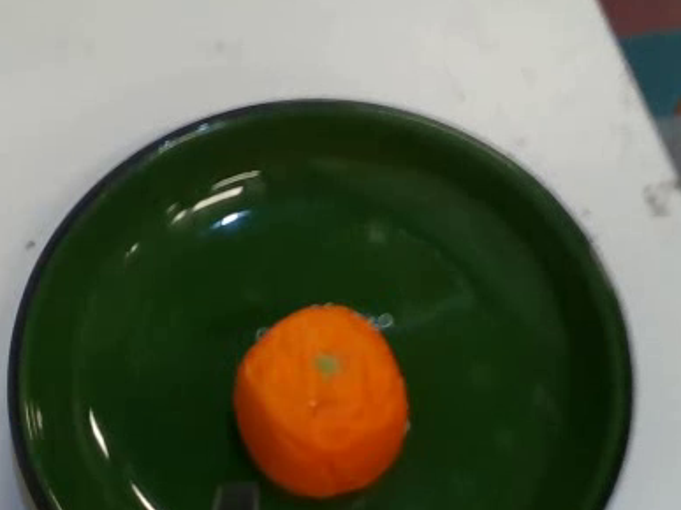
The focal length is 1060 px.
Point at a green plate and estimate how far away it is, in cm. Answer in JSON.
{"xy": [505, 255], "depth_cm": 42.7}
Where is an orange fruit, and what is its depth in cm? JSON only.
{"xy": [321, 398], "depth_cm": 36.0}
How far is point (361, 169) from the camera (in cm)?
44.6
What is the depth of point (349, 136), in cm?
44.4
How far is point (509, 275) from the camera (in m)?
0.425
